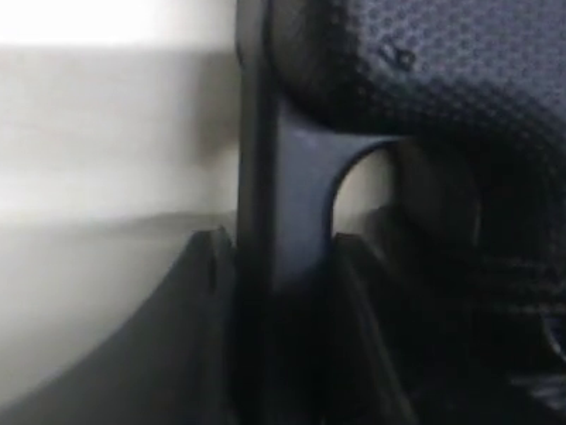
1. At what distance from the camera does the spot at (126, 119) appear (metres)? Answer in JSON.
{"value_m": 0.140}
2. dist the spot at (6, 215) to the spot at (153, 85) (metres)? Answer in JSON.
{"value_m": 0.038}
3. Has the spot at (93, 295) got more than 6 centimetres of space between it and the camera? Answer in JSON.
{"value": true}
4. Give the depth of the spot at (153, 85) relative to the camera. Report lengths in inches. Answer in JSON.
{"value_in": 5.5}
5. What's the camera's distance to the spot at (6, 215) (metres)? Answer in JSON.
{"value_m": 0.135}
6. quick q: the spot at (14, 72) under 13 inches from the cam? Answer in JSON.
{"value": true}
